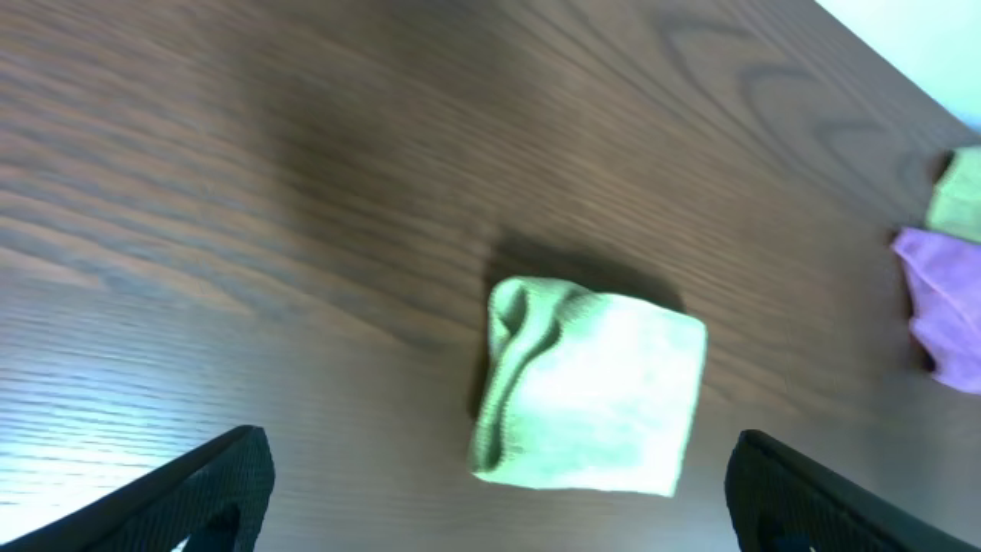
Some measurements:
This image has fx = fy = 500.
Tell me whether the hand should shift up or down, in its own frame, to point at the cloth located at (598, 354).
down
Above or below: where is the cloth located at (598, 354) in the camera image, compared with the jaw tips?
above
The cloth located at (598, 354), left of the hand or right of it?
right
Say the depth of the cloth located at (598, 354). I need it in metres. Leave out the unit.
0.275
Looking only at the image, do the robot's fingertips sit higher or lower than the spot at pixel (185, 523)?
higher
